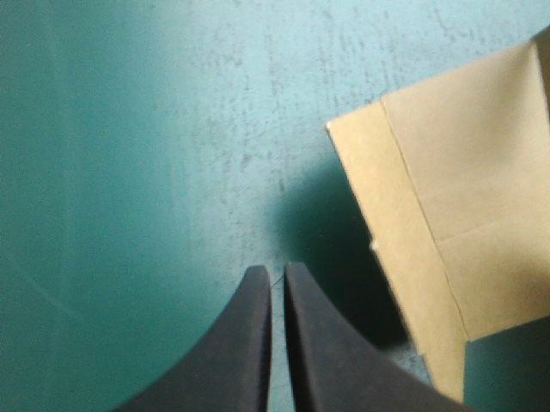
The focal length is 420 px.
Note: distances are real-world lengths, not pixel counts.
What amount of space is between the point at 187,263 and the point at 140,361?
0.225 ft

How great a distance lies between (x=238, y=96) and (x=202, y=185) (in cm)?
7.6

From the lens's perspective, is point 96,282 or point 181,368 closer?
point 181,368

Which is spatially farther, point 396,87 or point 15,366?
point 396,87

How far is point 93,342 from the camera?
0.906 ft

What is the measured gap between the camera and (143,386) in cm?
27.5

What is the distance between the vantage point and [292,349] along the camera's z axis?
0.10 metres

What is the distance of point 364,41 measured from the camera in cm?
35.5

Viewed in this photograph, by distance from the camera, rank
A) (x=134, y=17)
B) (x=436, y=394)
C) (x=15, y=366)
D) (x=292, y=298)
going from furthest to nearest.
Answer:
(x=134, y=17), (x=15, y=366), (x=292, y=298), (x=436, y=394)

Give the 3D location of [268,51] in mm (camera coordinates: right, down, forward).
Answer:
(-2, -107, 340)

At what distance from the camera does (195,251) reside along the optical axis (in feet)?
0.98

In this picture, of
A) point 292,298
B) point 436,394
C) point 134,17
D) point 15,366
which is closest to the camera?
point 436,394

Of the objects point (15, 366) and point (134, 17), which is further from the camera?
point (134, 17)

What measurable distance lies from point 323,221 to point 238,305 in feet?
0.75

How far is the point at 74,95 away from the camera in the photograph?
0.31 metres

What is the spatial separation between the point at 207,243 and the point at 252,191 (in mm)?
49

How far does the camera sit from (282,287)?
301 mm

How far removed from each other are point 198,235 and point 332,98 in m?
0.15

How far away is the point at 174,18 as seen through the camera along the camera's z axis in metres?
0.33

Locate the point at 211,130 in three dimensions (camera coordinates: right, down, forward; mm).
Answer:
(-45, -41, 319)

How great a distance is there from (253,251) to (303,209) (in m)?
0.05

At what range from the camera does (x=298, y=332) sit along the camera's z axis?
85mm

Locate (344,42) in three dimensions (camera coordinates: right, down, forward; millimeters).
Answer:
(60, -118, 352)
